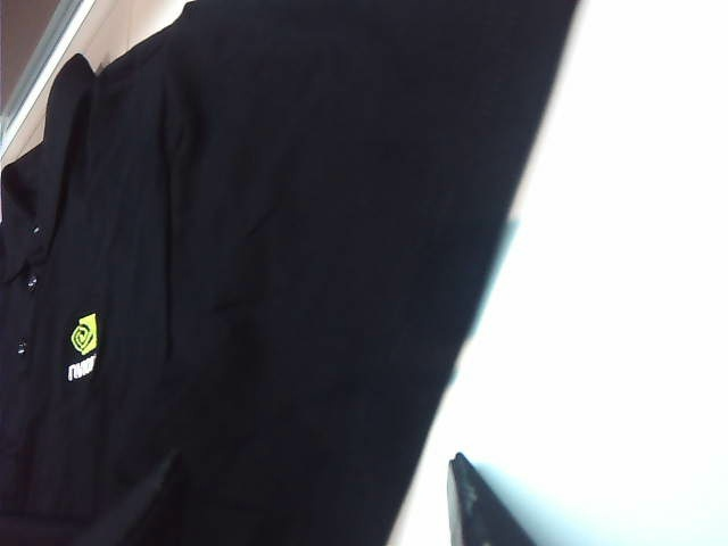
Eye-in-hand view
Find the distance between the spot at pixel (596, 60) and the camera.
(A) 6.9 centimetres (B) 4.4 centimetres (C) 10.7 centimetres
C
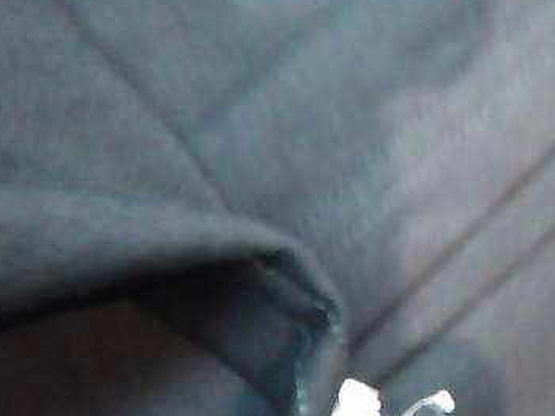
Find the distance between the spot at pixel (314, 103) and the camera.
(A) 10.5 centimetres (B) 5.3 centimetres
A
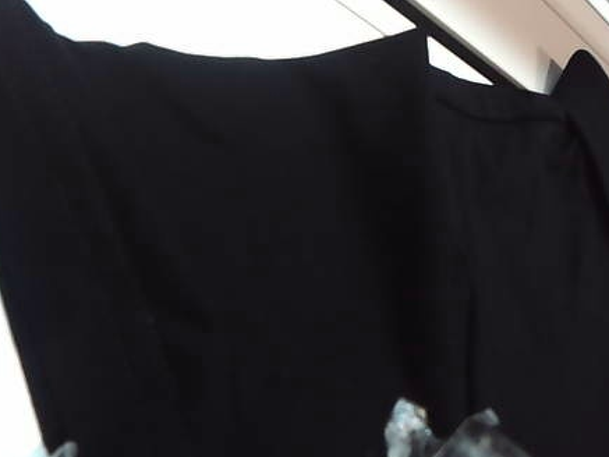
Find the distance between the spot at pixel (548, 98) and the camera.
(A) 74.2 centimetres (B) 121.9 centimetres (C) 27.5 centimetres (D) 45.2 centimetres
C
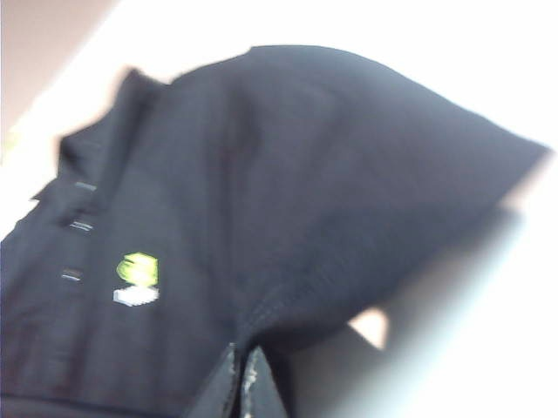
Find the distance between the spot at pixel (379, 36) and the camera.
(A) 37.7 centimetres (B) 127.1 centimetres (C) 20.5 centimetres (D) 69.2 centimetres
C
